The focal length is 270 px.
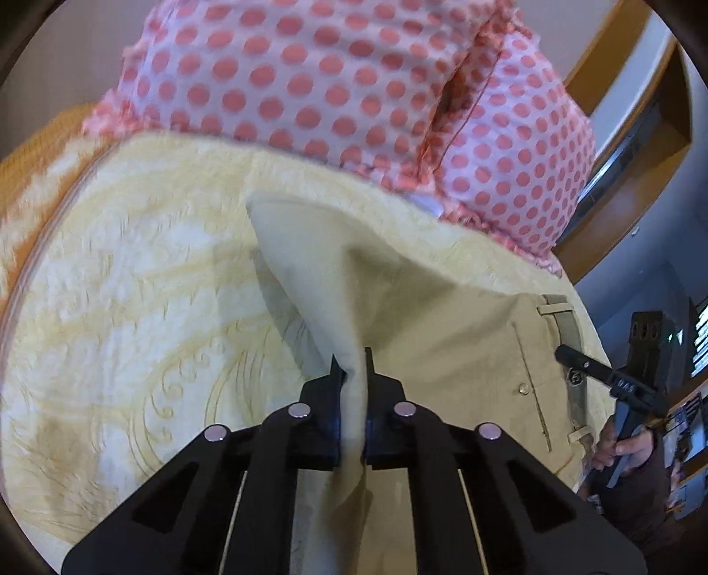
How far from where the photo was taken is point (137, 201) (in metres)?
0.157

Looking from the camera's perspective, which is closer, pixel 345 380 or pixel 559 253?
pixel 345 380

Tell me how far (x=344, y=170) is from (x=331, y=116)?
7.2cm

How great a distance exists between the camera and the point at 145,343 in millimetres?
111

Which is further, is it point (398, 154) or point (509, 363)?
point (398, 154)

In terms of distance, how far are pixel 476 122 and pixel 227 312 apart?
1.495 feet

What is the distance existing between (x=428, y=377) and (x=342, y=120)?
0.287 metres

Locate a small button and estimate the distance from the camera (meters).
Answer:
(525, 389), 0.198 meters

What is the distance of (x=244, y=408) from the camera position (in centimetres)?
11.6

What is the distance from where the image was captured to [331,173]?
30.3 centimetres

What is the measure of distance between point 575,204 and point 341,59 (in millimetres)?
575

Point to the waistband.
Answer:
[564,319]

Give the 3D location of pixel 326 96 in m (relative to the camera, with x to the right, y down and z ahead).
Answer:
(-0.031, -0.219, 0.255)

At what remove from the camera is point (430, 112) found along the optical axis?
1.070ft

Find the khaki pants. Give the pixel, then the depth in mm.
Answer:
(447, 336), 191 mm

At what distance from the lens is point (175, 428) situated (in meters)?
0.093

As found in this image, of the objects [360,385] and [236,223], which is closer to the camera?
[360,385]

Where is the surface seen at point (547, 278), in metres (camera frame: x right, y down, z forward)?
(0.417, -0.019, 0.481)

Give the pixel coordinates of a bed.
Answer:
(111, 283)

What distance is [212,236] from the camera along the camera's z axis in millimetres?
172

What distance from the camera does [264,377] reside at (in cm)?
13.1
